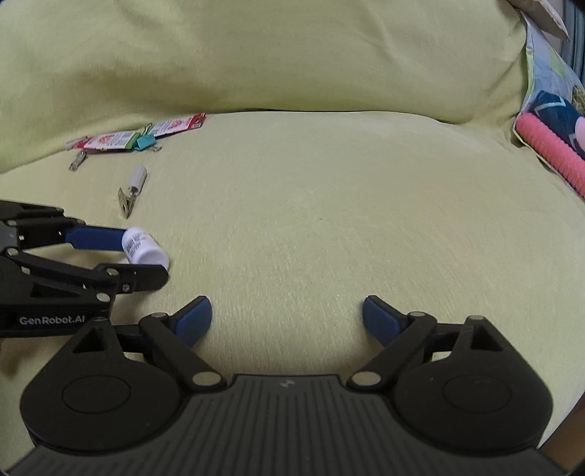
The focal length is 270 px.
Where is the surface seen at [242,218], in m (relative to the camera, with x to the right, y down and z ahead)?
(-0.038, -0.019, 0.220)

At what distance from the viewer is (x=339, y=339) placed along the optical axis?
14.0cm

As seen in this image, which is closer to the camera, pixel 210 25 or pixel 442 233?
pixel 442 233

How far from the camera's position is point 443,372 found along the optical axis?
5.4 cm

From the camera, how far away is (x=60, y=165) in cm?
33.2

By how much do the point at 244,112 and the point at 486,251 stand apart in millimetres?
454

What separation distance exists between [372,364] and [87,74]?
1.946 feet

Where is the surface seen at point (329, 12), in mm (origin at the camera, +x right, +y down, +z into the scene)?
(73, -411, 365)

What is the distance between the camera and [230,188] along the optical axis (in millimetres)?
259

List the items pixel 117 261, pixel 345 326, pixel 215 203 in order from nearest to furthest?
pixel 345 326
pixel 117 261
pixel 215 203

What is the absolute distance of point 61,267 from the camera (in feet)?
0.33

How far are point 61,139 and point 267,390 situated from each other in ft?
2.03

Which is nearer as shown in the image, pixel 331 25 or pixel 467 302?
pixel 467 302

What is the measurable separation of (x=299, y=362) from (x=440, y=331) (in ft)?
0.24

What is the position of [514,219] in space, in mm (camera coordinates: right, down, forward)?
(253, -25, 234)

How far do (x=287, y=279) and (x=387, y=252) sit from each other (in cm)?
7.6

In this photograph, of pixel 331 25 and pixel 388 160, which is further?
pixel 331 25

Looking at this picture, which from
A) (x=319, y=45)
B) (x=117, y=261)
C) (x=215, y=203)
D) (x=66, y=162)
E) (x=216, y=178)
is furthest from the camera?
(x=319, y=45)

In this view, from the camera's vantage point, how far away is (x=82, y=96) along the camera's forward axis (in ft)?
1.19

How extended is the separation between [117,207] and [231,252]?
6.85 inches

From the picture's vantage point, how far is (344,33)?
39.3 cm

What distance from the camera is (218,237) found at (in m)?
0.20

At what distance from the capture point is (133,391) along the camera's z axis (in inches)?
1.87
